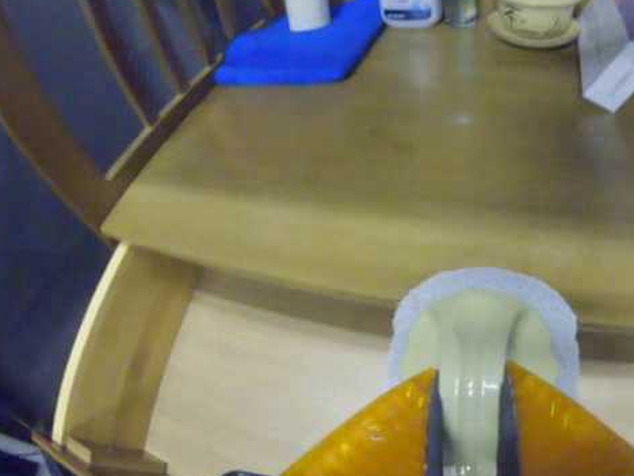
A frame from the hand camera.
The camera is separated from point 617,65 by 22 centimetres.
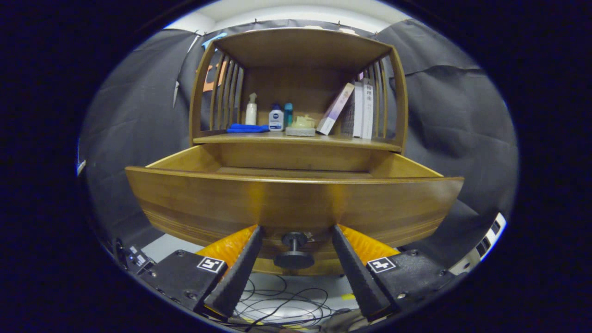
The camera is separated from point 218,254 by 8 centimetres.
